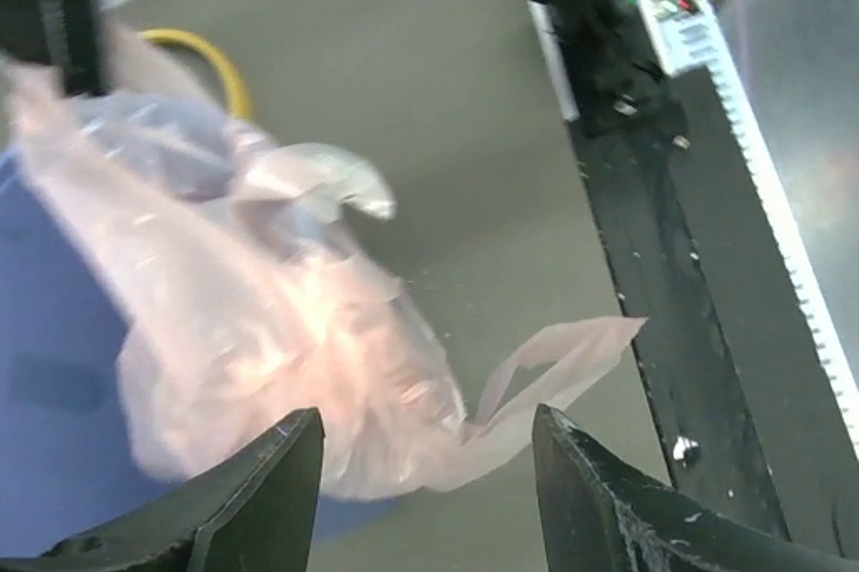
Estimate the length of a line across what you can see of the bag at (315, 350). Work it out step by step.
Actual size ≈ 24.2 cm
Opposite edges: (27, 182), (504, 461)
Size in the image = sqrt((504 - 27)^2 + (461 - 182)^2) = 553 px
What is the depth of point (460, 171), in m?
0.55
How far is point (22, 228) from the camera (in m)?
0.35
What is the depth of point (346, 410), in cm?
24.3
